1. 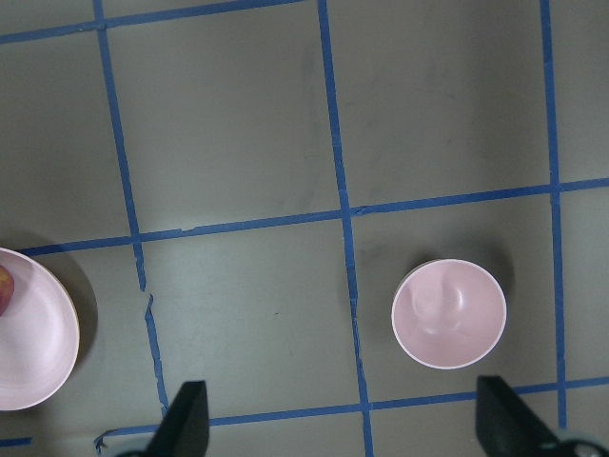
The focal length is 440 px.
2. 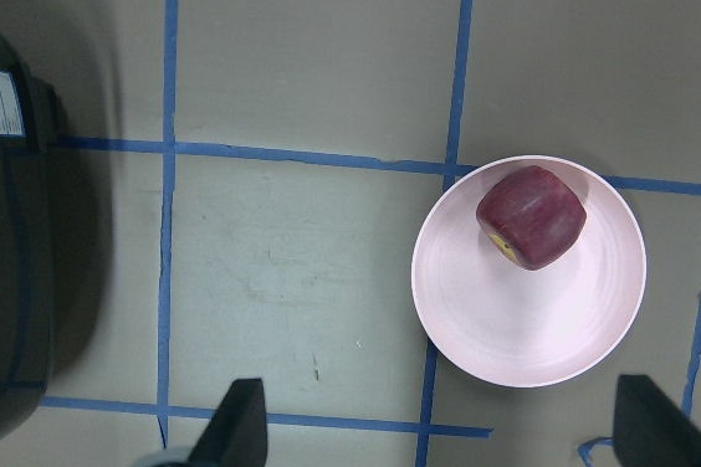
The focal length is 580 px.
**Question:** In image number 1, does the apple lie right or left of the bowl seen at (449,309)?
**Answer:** left

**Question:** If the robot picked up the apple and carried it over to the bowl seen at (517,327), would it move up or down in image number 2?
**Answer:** down

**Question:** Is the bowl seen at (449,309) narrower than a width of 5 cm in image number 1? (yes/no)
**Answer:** no

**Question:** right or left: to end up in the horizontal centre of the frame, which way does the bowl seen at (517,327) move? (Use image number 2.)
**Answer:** left

